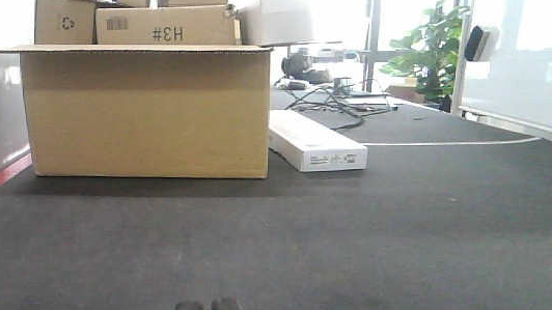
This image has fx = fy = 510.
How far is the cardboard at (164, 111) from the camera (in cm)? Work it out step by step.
Actual span ≈ 45.0 cm
Endpoints: (26, 110), (267, 112)
Span in pixels = √((267 - 26)² + (112 - 110)²) = 241 px
Depth = focal length × actual span / span in pixels = 510 × 45.0 / 241 = 95.2 cm
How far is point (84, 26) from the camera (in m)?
0.959
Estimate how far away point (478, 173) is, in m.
1.035
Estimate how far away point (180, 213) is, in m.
0.799
